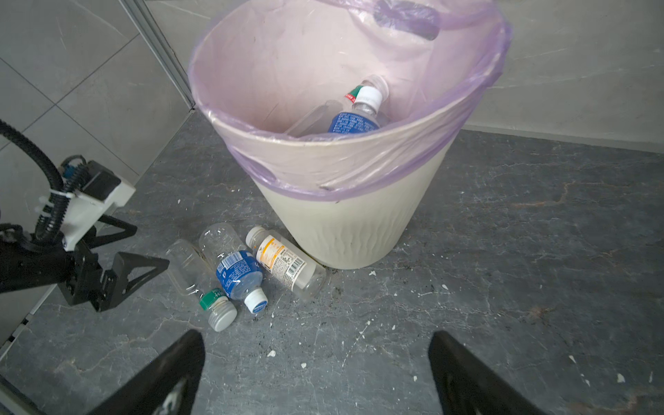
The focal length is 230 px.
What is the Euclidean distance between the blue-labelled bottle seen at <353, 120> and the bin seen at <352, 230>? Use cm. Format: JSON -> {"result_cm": 11.2}
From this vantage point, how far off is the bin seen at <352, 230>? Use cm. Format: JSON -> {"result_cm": 25.2}
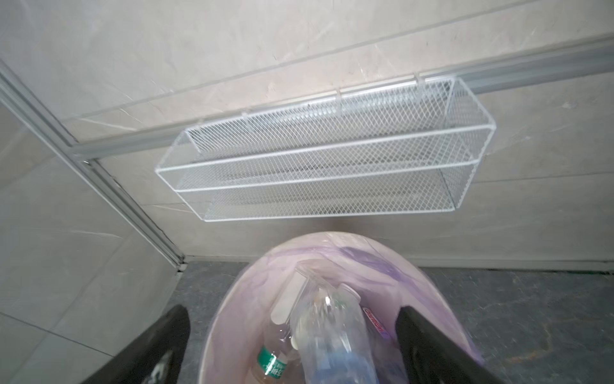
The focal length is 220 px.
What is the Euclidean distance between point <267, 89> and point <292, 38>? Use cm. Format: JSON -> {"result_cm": 8.0}
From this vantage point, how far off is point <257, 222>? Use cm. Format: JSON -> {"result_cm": 58.8}
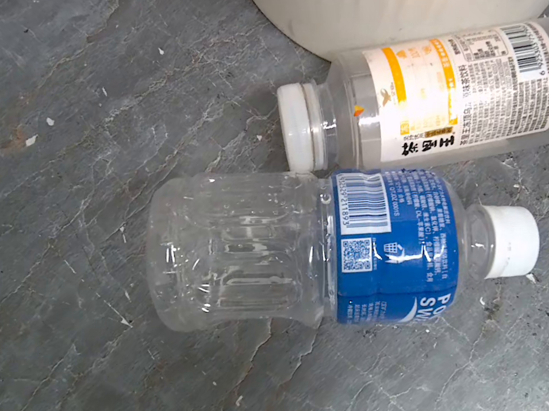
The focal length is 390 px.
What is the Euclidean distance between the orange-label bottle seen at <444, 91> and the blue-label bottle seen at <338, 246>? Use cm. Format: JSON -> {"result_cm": 8.1}
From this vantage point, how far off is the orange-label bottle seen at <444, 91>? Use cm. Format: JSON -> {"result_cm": 16.3}
